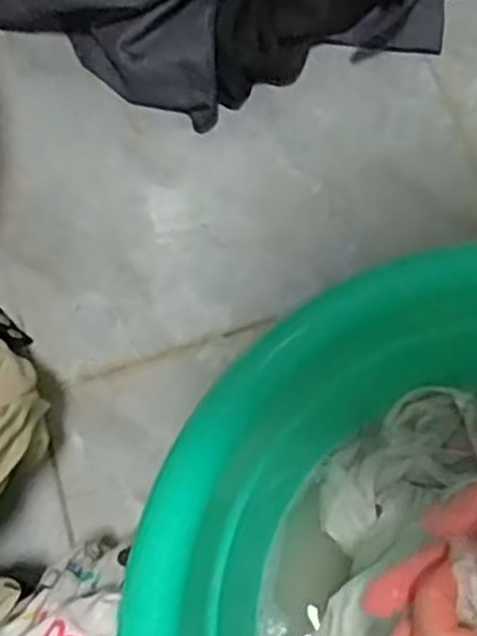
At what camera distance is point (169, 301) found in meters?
0.49

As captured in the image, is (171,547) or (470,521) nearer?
(470,521)

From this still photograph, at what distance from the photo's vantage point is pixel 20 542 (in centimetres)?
44.8

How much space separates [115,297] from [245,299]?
0.259 ft

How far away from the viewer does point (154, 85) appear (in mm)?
516

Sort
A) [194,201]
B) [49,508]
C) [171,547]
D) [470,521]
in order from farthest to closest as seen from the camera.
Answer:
1. [194,201]
2. [49,508]
3. [171,547]
4. [470,521]

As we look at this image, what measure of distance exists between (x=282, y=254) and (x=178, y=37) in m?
0.15

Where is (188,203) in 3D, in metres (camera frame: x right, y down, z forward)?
(-0.030, -0.072, 0.509)

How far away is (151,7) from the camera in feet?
1.65

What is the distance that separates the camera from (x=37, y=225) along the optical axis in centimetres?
51.1

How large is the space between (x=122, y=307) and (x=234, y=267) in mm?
72

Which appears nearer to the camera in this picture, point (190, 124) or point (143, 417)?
point (143, 417)

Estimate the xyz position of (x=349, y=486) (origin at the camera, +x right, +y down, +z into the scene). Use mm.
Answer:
(59, 89, 418)

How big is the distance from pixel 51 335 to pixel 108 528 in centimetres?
12.0

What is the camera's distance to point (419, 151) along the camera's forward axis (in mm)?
516

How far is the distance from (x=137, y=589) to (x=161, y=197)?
254mm

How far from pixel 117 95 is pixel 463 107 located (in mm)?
232

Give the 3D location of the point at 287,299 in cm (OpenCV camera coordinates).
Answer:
(3.0, -1.1, 48.4)

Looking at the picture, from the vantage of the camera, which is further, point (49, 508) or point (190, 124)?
point (190, 124)

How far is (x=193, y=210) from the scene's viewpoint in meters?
0.51

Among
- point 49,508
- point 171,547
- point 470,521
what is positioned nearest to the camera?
point 470,521

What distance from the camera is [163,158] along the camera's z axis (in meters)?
0.52

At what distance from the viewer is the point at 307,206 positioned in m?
0.50
